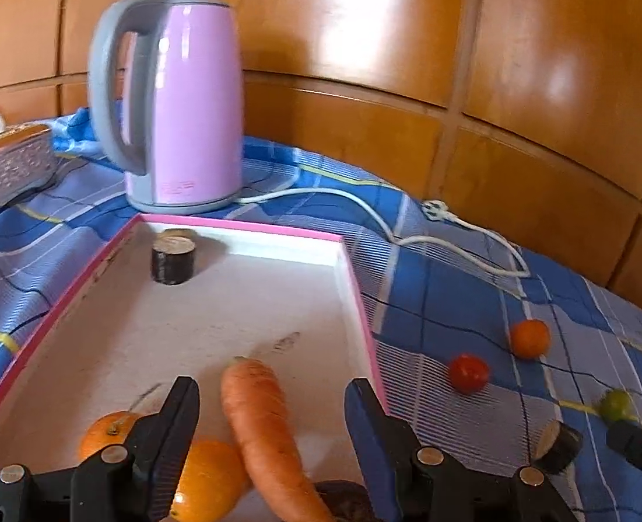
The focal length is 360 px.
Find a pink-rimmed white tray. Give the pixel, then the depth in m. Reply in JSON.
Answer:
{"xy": [239, 228], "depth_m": 0.308}

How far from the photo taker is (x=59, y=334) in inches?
6.69

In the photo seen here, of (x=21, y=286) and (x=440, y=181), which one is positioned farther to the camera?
(x=440, y=181)

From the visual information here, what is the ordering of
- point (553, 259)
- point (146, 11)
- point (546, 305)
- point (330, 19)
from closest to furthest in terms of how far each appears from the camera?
point (146, 11)
point (546, 305)
point (330, 19)
point (553, 259)

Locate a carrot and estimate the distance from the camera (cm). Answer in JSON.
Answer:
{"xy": [267, 444], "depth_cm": 12.5}

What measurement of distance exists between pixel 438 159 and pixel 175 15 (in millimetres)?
398

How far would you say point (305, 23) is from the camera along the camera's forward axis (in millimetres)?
447

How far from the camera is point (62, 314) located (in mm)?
175

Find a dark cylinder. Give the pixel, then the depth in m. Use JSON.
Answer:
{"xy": [173, 257], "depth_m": 0.250}

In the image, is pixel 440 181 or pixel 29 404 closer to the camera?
pixel 29 404

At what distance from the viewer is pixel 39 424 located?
0.416 feet

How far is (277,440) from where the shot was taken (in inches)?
5.05

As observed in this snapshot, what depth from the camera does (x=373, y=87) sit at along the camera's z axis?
479 millimetres

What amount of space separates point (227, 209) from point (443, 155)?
1.066ft

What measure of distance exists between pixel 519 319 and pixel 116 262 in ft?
1.264

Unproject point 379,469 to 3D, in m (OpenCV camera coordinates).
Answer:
(0.016, 0.050, 0.076)

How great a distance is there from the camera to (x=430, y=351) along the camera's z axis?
10.19 inches

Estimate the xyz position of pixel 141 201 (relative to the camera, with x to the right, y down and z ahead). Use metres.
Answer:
(-0.194, -0.069, 0.355)

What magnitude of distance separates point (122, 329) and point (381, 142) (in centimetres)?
43.6

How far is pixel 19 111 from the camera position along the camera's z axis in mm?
594

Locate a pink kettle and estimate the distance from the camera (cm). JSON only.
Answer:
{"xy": [179, 105], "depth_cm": 31.2}
